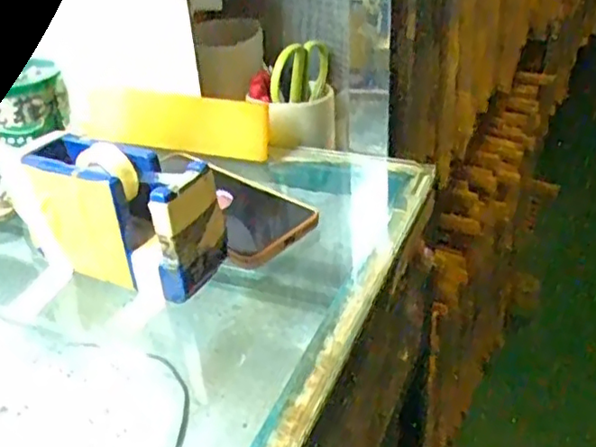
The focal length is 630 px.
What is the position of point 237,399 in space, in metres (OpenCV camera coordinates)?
(-0.053, 0.154, 0.555)

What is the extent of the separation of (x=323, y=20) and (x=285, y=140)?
0.13 metres

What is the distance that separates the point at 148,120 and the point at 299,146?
14.7 cm

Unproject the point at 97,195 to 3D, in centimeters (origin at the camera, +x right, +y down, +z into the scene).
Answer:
(-12.0, -1.7, 37.9)

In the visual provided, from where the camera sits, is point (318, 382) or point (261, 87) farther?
point (261, 87)

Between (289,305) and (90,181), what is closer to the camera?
(90,181)

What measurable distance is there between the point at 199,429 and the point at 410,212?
0.25 metres

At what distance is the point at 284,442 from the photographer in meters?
0.31

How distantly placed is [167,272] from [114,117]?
11.48 inches

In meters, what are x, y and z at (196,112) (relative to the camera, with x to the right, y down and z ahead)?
(-0.092, -0.101, 0.575)

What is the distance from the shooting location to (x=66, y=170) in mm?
388

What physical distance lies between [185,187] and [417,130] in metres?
0.37

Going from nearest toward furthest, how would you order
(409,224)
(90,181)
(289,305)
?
(90,181), (409,224), (289,305)

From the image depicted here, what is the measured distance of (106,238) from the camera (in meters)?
0.39

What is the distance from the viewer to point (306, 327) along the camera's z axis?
624 millimetres

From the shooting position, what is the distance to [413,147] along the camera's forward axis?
0.69 metres

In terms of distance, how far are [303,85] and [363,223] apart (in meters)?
0.15

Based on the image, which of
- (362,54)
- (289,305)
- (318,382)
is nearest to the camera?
(318,382)

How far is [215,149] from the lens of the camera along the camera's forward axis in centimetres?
57.6

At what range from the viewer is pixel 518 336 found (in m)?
1.05

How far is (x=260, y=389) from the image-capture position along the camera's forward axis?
560 millimetres

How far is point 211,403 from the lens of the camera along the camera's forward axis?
54.9cm

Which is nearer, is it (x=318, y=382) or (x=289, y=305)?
(x=318, y=382)
